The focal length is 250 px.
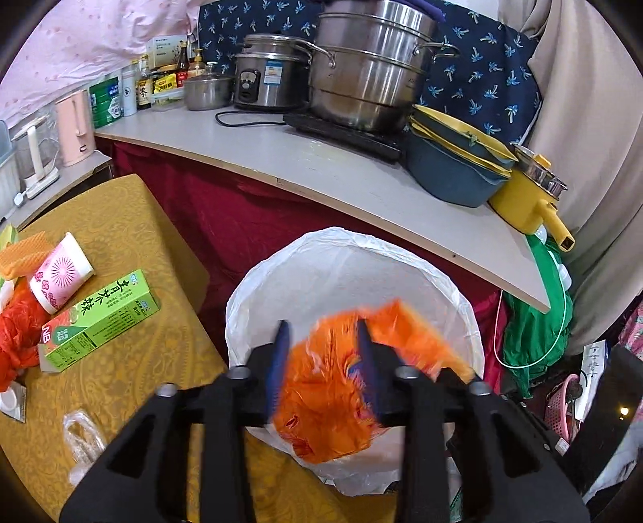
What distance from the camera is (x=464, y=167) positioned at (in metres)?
0.341

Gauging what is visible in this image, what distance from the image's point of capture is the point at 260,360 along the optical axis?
8.9 cm

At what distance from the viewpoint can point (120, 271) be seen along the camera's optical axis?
0.220m

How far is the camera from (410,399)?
65 millimetres

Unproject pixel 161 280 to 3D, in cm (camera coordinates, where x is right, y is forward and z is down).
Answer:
(-17.5, 22.8, 2.1)

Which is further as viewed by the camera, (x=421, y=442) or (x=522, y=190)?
(x=522, y=190)

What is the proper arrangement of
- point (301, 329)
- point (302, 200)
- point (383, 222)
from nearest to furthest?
point (383, 222) < point (301, 329) < point (302, 200)

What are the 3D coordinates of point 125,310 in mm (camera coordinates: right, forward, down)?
(-179, 169, 45)

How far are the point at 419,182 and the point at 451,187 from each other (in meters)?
0.068

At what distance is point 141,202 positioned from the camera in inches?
12.34

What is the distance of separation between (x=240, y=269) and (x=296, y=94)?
1.849 ft

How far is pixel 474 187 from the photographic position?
37.0 centimetres

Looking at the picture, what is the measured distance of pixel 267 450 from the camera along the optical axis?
143mm

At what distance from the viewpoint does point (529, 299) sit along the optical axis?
280 millimetres

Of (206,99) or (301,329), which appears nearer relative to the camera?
(301,329)

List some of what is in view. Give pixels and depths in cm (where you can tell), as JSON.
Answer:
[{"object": "green carton", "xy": [101, 318]}, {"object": "yellow table", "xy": [129, 225], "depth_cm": 27.2}]

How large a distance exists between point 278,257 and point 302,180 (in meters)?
0.169

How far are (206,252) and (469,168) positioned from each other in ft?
2.458
